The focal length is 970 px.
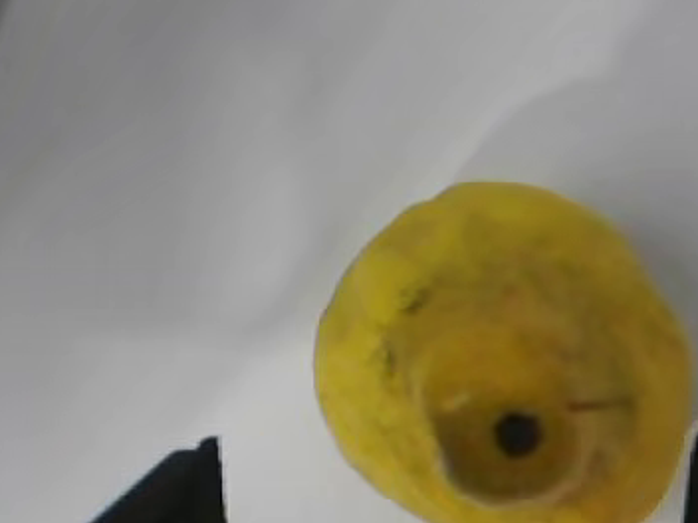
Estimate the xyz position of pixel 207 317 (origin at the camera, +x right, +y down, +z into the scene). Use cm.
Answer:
(-3.5, 1.4, 24.8)

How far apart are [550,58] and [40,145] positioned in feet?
0.456

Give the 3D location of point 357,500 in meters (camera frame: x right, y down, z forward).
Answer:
(0.002, 0.056, 0.228)

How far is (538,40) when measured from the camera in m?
0.215

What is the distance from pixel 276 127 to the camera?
24.2 cm

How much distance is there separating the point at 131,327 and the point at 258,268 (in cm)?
4.0

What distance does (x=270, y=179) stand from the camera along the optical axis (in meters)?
0.242

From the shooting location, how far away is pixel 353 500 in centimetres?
22.8

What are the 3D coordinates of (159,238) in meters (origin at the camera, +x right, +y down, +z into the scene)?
(-0.048, -0.006, 0.255)

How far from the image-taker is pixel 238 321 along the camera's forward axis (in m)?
0.244

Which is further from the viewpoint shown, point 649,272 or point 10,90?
point 10,90

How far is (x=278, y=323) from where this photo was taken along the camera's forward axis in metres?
0.239

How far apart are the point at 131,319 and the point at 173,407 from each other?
0.025 metres

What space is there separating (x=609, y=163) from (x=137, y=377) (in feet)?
0.429

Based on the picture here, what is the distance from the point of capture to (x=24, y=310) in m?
0.272

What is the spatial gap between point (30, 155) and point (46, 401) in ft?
0.215

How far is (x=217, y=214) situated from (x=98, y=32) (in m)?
0.060

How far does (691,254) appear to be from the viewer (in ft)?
0.650

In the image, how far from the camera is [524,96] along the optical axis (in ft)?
0.706
